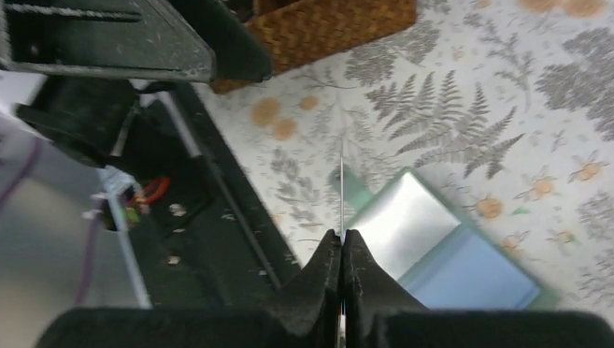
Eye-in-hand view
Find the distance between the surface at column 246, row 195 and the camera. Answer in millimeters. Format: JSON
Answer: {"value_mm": 428}
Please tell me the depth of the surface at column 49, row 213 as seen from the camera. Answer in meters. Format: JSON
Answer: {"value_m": 0.560}
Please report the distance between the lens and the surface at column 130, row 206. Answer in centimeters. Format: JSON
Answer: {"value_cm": 49.1}
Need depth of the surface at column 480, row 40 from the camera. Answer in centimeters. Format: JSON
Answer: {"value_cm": 38.0}
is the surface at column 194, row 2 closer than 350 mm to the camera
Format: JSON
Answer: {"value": true}
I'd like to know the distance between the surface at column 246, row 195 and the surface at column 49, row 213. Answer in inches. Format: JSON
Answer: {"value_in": 12.0}
